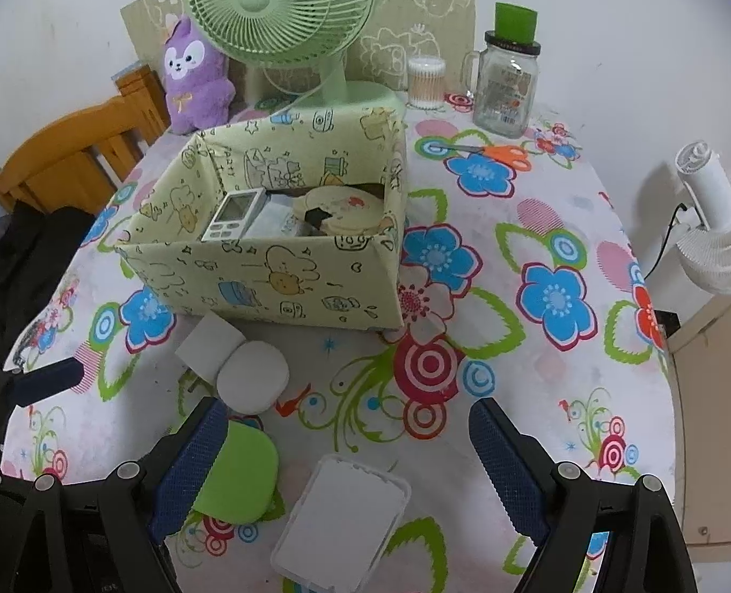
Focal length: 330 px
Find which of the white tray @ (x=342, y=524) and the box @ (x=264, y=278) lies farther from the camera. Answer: the box
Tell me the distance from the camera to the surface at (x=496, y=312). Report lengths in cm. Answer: 25.1 centimetres
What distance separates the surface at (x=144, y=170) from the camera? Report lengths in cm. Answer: 42.7 centimetres
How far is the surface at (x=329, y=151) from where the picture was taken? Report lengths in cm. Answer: 27.6 centimetres
